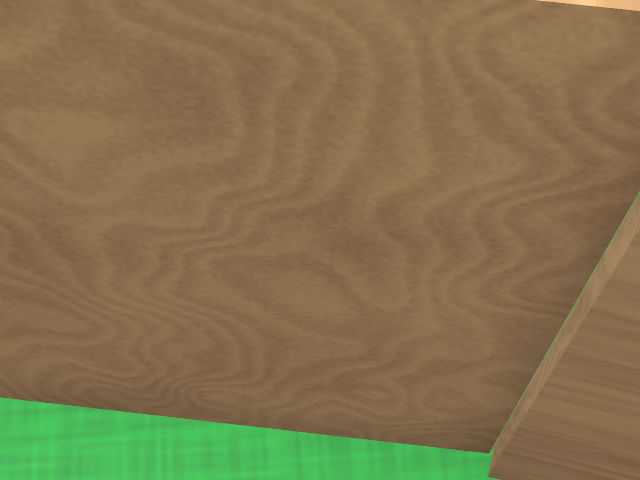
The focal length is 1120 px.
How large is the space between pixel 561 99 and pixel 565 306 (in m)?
0.112

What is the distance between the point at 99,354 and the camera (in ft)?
1.423

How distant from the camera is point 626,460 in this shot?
0.424m

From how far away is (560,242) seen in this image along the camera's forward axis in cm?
31.2

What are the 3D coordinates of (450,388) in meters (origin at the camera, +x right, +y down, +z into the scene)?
(0.049, 0.056, 0.425)

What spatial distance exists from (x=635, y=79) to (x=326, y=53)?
0.067 m

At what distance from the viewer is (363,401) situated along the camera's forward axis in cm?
44.9

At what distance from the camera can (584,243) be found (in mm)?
311

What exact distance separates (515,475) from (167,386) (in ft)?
0.494

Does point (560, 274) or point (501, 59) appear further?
point (560, 274)

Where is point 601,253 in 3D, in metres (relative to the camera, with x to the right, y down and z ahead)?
(0.079, 0.004, 0.315)

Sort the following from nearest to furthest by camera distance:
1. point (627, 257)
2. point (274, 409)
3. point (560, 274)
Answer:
point (627, 257), point (560, 274), point (274, 409)

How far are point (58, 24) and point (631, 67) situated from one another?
0.124m

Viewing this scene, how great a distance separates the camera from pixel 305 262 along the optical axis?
341 millimetres

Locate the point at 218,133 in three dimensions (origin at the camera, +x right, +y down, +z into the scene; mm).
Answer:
(-25, -27, 280)

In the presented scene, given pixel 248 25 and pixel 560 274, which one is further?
pixel 560 274

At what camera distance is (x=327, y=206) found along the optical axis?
308mm

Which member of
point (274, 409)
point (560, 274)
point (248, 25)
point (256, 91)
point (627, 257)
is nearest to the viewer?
point (248, 25)

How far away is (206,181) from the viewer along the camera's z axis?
303 mm

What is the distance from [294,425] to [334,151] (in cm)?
23.0

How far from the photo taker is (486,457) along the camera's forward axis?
492 mm

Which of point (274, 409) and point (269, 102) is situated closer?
point (269, 102)

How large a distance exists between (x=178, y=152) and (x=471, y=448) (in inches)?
9.84
